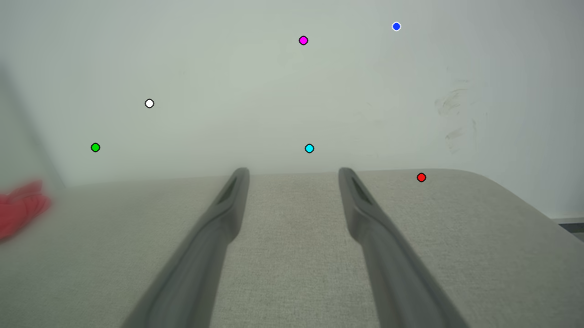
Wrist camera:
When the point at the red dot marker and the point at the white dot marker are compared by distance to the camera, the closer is the point at the red dot marker.
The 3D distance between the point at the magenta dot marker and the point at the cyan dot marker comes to 0.296 meters.
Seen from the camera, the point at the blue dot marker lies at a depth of 0.536 meters.
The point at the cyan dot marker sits 0.681 meters from the camera.
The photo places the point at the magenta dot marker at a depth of 0.571 meters.
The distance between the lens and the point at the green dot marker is 0.768 meters.
